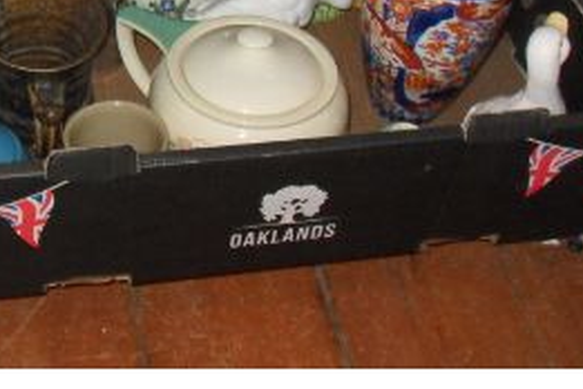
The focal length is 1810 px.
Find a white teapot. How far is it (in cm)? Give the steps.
Location: (235, 79)
Endpoints: (121, 54), (347, 103)
Apparent size = √((347 - 121)² + (103 - 54)²) = 231 px
Real size ≈ 20.0 cm
Distance = focal length × real size / apparent size = 1810 × 20.0 / 231 = 156.7 cm
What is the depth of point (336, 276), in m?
1.72
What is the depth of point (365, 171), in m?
1.52
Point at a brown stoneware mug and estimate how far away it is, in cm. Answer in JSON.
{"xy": [36, 54], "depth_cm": 170.3}
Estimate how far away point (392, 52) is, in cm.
167.9
